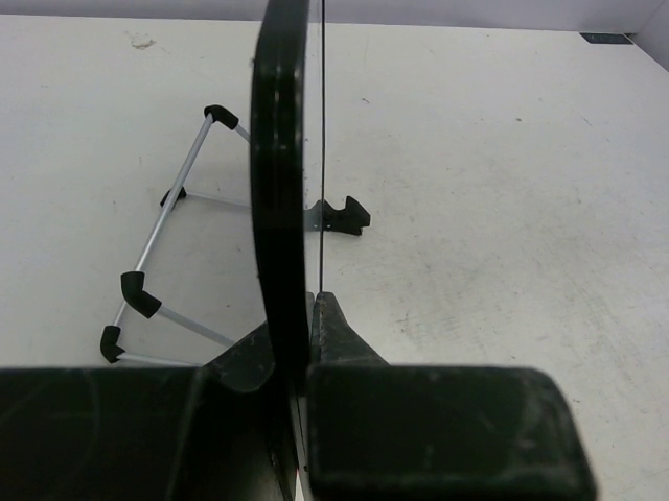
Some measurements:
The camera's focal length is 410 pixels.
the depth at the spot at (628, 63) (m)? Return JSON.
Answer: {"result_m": 0.681}
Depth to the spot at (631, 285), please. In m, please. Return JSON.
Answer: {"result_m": 0.403}
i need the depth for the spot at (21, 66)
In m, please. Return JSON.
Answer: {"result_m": 0.415}
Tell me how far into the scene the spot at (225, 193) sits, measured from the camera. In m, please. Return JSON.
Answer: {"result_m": 0.372}
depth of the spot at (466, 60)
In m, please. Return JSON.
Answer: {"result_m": 0.588}
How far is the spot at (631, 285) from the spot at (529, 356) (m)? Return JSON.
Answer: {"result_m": 0.160}
